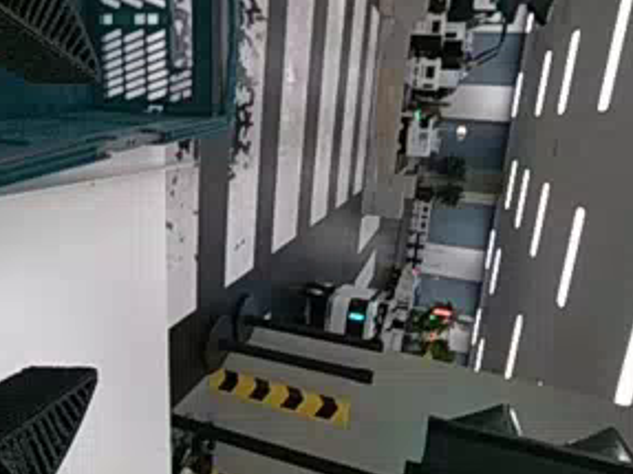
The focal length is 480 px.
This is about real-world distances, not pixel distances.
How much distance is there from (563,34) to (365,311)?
707.5 cm

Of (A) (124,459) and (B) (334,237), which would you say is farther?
(B) (334,237)

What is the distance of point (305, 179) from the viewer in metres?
3.880

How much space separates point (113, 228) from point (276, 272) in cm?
302.4

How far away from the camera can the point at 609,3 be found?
5982mm

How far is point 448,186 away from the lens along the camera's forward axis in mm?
14159

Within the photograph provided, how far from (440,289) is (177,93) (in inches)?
577.63

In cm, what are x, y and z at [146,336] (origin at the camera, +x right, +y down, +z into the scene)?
(-23.8, 13.9, 65.5)

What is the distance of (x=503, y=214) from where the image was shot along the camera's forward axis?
41.240ft

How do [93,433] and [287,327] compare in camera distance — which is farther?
[287,327]

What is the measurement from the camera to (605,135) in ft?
17.856

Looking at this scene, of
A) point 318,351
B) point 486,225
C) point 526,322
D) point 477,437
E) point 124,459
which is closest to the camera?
point 124,459

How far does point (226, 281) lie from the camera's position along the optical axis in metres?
2.702

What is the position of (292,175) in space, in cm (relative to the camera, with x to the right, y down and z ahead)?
(-18.9, -46.3, 356.5)

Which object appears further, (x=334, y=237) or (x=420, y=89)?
(x=420, y=89)

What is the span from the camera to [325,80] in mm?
3983

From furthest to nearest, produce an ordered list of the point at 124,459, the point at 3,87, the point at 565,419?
the point at 565,419 → the point at 124,459 → the point at 3,87

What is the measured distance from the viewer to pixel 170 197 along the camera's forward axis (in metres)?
2.007

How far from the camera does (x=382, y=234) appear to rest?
9495 mm

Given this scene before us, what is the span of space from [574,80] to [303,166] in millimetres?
5516

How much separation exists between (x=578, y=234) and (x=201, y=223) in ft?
16.725

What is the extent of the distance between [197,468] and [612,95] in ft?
18.250

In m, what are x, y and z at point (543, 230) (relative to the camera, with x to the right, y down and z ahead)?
(3.595, -0.110, 7.889)
